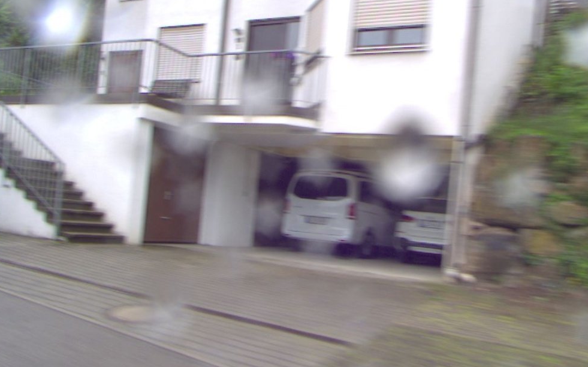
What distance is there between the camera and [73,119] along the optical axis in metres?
11.9

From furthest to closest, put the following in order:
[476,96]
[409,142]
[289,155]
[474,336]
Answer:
[289,155]
[409,142]
[476,96]
[474,336]

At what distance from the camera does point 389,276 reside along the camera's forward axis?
32.2 feet

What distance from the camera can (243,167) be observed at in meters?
13.9

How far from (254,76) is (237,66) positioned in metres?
0.54

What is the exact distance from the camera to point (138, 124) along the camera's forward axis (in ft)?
36.3

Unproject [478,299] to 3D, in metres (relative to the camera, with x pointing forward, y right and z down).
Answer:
(8.16, 2.62, 1.58)

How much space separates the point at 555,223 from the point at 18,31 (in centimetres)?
1632

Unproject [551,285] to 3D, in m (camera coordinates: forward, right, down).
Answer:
(8.46, 3.83, 1.46)

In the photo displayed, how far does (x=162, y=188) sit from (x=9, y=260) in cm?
428

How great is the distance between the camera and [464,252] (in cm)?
919

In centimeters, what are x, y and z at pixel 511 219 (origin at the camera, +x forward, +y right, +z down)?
(882, 334, 53)

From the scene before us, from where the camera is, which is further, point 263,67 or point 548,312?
point 263,67

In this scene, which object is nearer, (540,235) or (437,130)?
(540,235)

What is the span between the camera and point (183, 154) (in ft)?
42.0

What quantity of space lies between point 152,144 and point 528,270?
741 centimetres

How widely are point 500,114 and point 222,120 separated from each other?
200 inches

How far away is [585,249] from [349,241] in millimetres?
5552

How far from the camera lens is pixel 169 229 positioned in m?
12.5

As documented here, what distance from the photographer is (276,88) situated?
37.6 feet

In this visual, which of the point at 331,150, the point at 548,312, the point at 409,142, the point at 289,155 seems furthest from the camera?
the point at 289,155

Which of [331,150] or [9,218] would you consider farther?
[331,150]

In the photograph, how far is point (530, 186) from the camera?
29.9 ft
